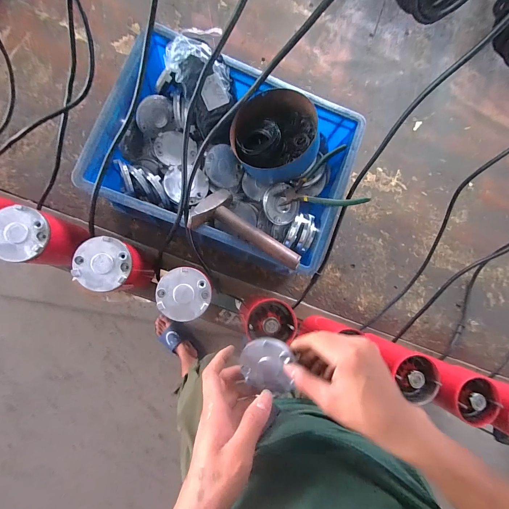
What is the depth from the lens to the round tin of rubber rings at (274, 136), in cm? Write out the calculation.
Opposite edges: (274, 89), (274, 183)
True size across the line of sight: about 16.4 cm
Size in pixels = 183 - 89 = 94 px
Focal length: about 280 px
Depth = focal length * true size / size in pixels = 280 * 16.4 / 94 = 48.9 cm
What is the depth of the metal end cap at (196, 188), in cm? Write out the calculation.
Opposite edges: (162, 185), (209, 185)
True size across the line of sight: about 8.0 cm
Size in pixels = 209 - 162 = 47 px
Depth = focal length * true size / size in pixels = 280 * 8.0 / 47 = 47.7 cm
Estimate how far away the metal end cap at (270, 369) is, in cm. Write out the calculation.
Opposite edges: (274, 338), (274, 394)
True size across the line of sight: about 7.0 cm
Size in pixels = 394 - 338 = 56 px
Depth = focal length * true size / size in pixels = 280 * 7.0 / 56 = 35.0 cm
